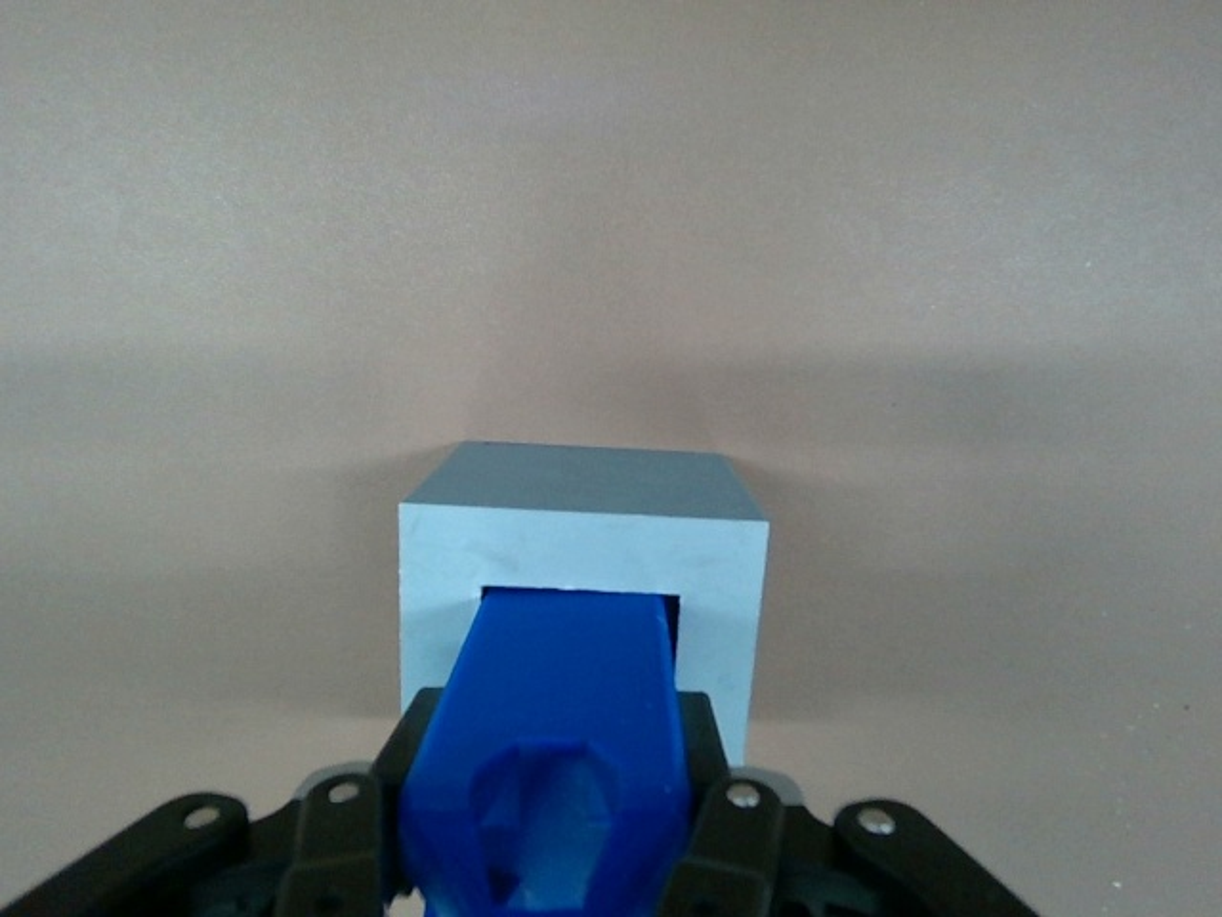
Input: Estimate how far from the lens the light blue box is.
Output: About 7.1 in.
